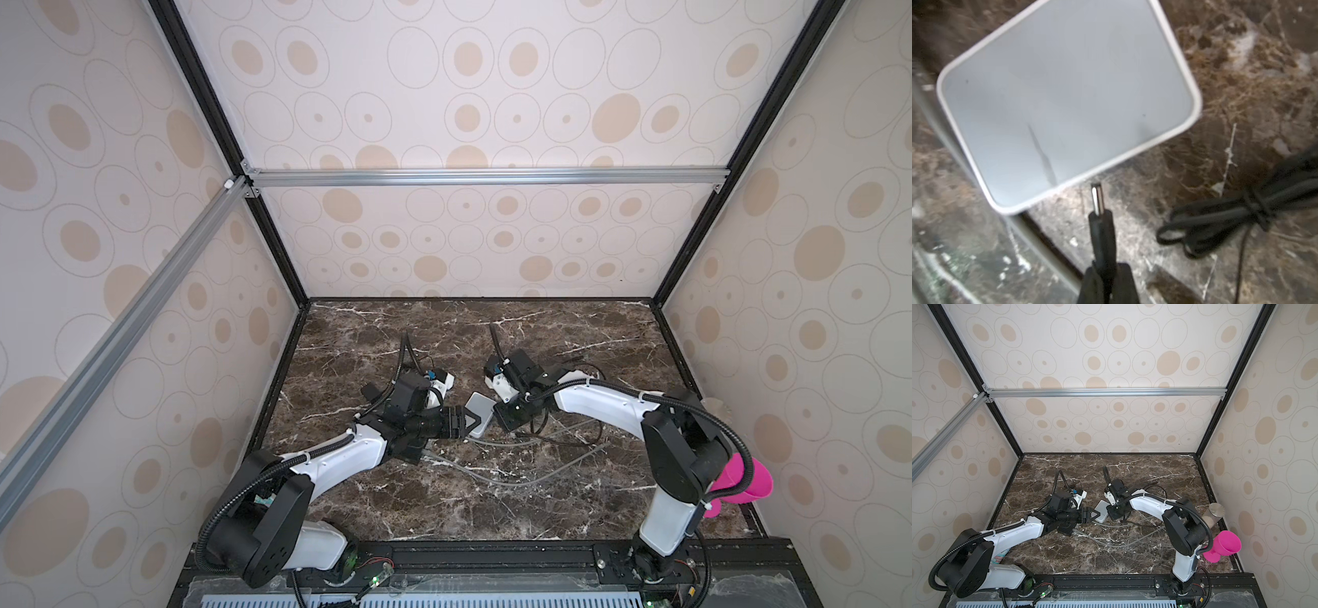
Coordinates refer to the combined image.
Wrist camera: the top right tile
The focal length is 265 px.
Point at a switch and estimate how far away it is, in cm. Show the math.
Pixel: (1071, 79)
Endpoints: (956, 135), (1170, 27)
Apparent span = √((1170 − 956)² + (135 − 27)²) = 240 px
Real span ≈ 10.6 cm
Distance from the camera = focal length × real span / apparent span = 265 × 10.6 / 240 = 11.7 cm
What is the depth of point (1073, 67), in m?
0.109
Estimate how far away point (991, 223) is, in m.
0.151
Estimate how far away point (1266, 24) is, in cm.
11.0
